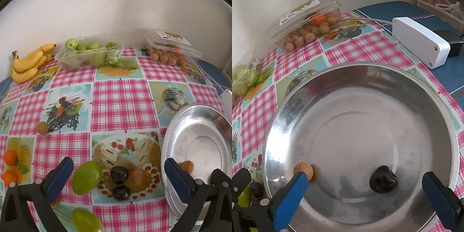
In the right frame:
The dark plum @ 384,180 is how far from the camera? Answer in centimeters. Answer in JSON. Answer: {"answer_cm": 11.6}
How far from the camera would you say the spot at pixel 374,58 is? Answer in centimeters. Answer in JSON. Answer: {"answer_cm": 21.6}
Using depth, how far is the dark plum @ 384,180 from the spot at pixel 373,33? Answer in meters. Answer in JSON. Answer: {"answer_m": 0.269}
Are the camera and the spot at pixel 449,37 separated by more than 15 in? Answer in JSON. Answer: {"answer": false}
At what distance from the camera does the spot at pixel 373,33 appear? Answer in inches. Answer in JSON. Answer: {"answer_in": 9.8}
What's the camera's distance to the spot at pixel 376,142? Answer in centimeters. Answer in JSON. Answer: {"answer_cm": 15.7}
